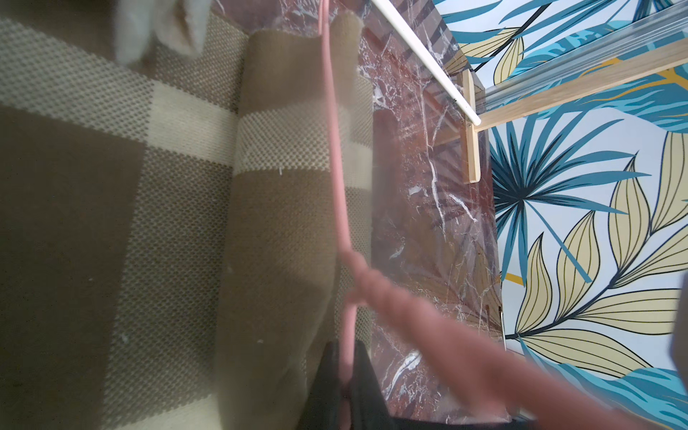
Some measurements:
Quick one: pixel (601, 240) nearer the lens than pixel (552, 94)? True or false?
false
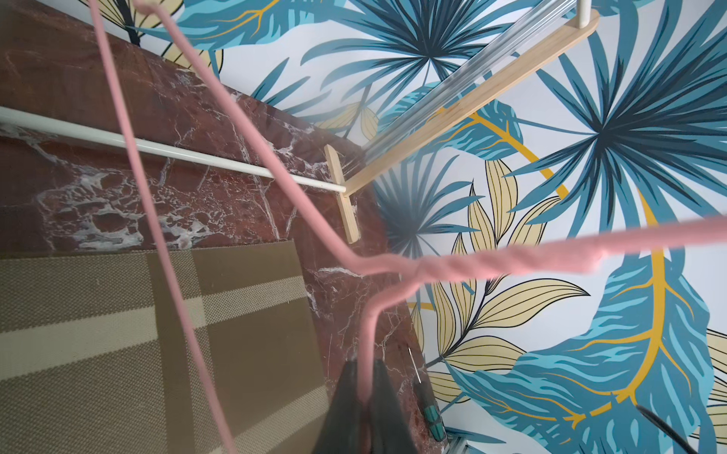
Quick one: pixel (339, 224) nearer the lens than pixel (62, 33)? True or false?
false
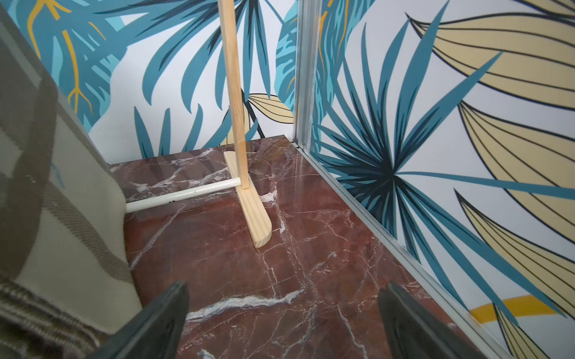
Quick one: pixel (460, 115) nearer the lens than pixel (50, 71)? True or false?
true
